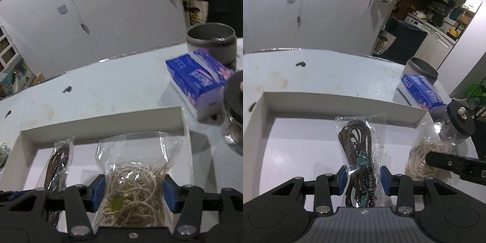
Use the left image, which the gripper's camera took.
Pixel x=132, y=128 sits 28.1 centimeters from the camera.
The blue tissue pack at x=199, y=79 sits 24.6 centimeters from the camera.
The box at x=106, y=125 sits 28.8 centimeters from the camera.
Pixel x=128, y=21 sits 95.5 centimeters from the camera.
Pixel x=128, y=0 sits 85.5 centimeters from the camera.
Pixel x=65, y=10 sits 91.7 centimeters from the camera.
